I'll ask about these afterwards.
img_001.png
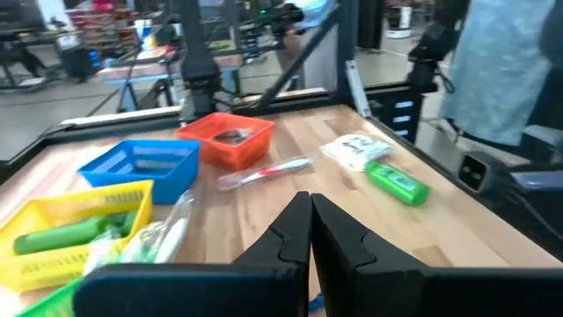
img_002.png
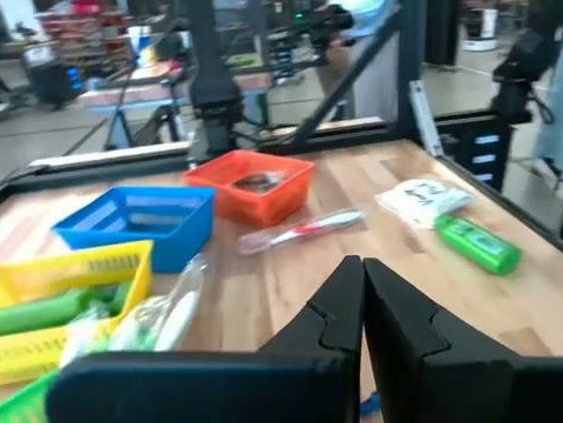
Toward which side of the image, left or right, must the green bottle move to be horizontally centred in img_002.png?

left

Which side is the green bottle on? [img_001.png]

right

